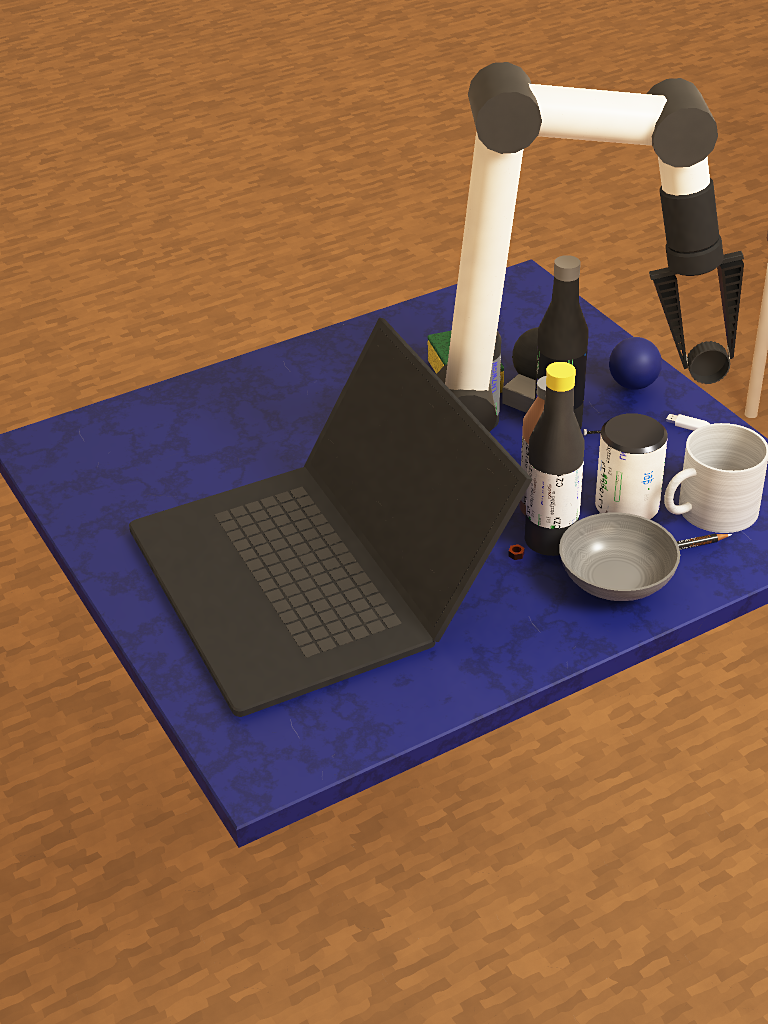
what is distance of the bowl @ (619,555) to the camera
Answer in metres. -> 1.72
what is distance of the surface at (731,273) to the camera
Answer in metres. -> 1.69
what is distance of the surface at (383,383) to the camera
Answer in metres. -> 1.75
